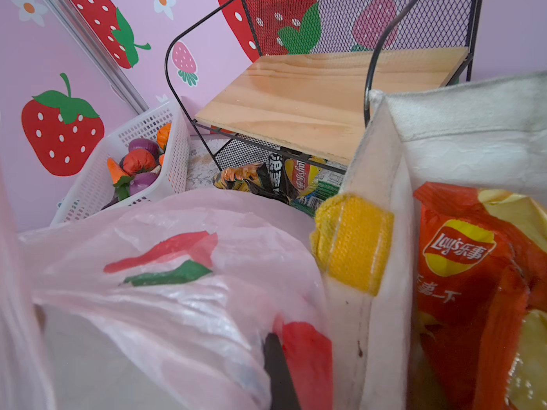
- greater camera distance (point <466, 333>, point <246, 99>): point <246, 99>
- greater camera distance (point <410, 293>, point <328, 149>): point <328, 149>
- greater camera distance (point <417, 165>, point <506, 364>): point <417, 165>
